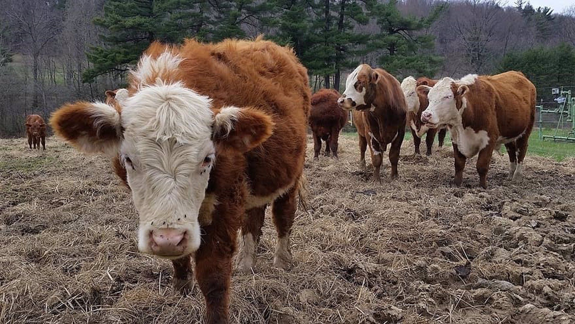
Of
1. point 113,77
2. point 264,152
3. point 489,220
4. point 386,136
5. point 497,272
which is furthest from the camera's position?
point 113,77

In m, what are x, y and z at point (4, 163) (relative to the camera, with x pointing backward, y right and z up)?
(-10.31, -6.96, -0.04)

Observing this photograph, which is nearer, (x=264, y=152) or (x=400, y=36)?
(x=264, y=152)

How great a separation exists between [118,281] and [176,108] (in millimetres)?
1980

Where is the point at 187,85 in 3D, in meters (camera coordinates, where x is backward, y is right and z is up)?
(-2.50, -0.60, 0.45)

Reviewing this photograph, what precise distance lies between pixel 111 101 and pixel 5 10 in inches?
1483

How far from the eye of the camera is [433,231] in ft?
15.0

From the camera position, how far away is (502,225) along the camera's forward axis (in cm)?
464

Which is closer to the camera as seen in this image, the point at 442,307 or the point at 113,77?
the point at 442,307

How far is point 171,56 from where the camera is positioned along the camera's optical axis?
2.66 metres

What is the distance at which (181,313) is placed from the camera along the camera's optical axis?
2.87 meters

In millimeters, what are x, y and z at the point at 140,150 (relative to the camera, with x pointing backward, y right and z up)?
(-2090, -731, 56)

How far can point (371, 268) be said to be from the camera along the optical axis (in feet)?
12.0

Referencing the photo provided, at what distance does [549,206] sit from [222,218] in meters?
4.99

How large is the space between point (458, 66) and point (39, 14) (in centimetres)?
3649

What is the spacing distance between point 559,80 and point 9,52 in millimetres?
39736

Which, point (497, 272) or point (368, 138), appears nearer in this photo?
point (497, 272)

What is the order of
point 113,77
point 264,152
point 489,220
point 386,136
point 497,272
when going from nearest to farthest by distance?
point 264,152
point 497,272
point 489,220
point 386,136
point 113,77

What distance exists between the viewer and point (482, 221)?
4.96 m

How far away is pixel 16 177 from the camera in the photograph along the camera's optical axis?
8195 mm

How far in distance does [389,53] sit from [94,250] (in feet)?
88.1

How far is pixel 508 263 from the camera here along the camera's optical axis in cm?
365

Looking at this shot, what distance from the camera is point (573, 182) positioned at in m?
7.43
